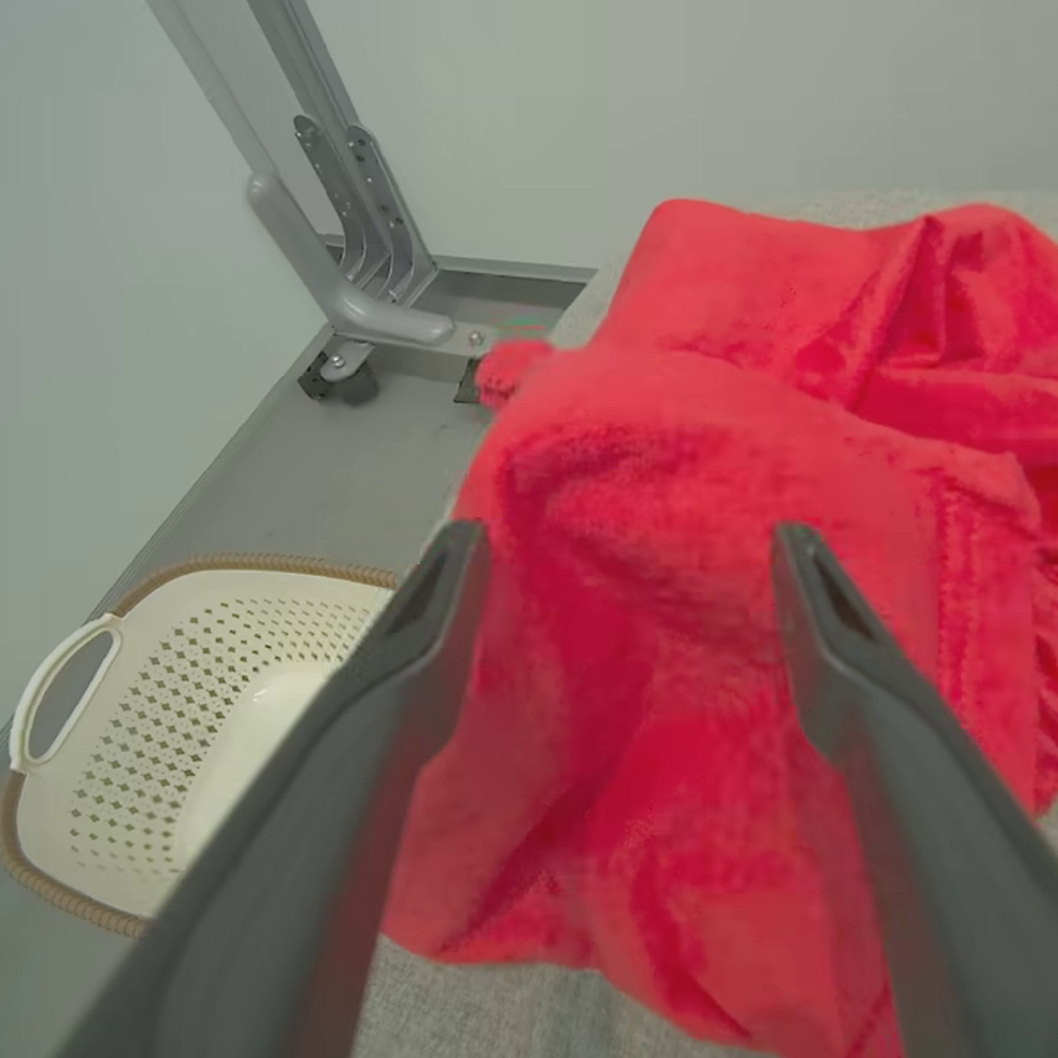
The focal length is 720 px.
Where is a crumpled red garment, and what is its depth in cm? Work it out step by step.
Pixel: (844, 369)
Edges: (506, 961), (1041, 233)
Span in pixels = √((1041 - 506)² + (961 - 233)²) = 903 px
Real span ≈ 24.1 cm
Distance from the camera = focal length · real span / span in pixels = 720 · 24.1 / 903 = 19.2 cm
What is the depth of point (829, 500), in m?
0.123
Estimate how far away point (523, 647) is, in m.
0.123
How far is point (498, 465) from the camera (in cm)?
11.8
